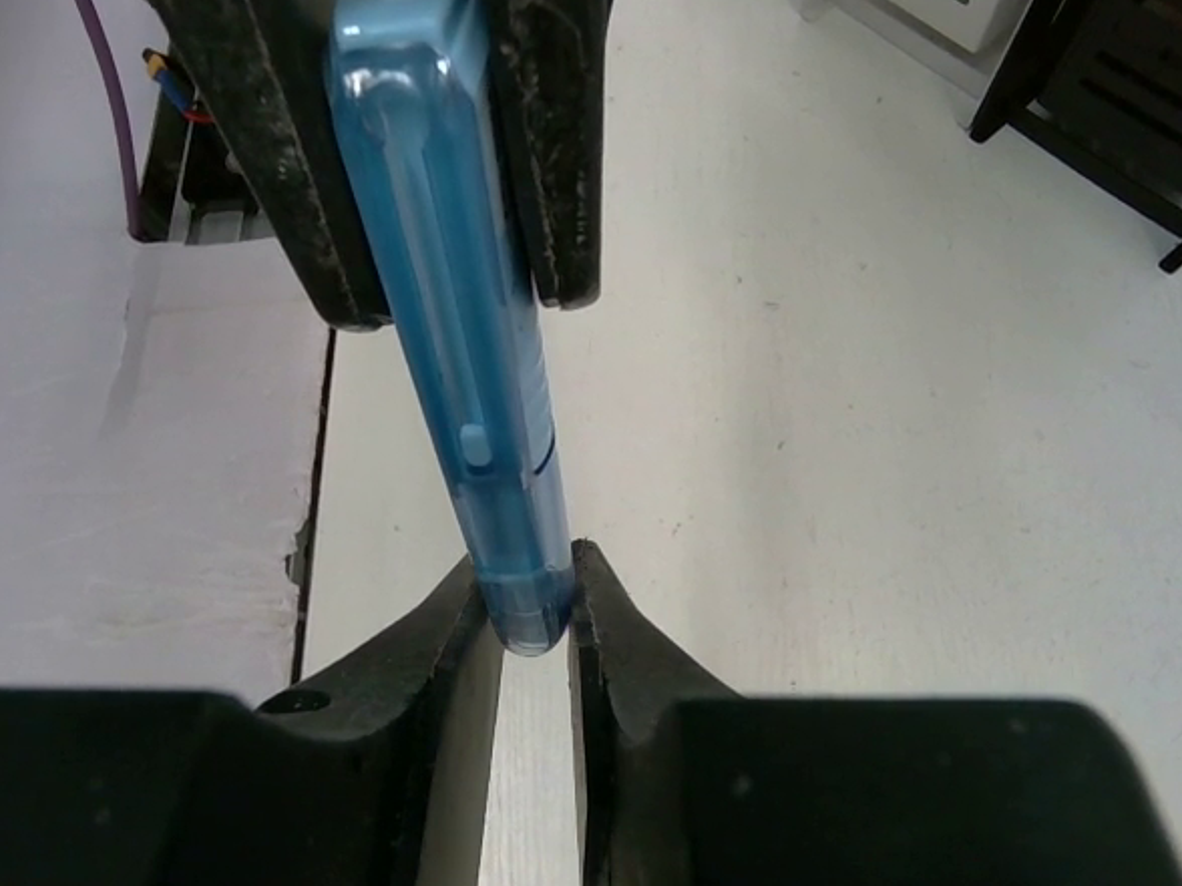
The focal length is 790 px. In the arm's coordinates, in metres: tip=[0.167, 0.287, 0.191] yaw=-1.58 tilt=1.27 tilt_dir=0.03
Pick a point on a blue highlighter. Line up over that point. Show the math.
Blue highlighter: at (407, 43)
Where the gripper would land: (538, 559)
Offset right in the image ≈ 0.004 m
Offset up in the image ≈ 0.010 m
Image right, in the arm's axes = (cos(yaw), sin(yaw)) = (cos(-1.58), sin(-1.58)) = (-0.009, -1.000)
Image up, in the arm's axes = (-sin(yaw), cos(yaw)) = (1.000, -0.009)
Move = offset right × image right + offset up × image up = 0.004 × (-0.009, -1.000) + 0.010 × (1.000, -0.009) = (0.010, -0.004) m
New position = tip + move = (0.167, 0.287) + (0.010, -0.004) = (0.177, 0.283) m
Distance to move = √(0.010² + (-0.004)²) = 0.011 m
Already lined up (within 0.02 m)? 0.011 < 0.02, so yes
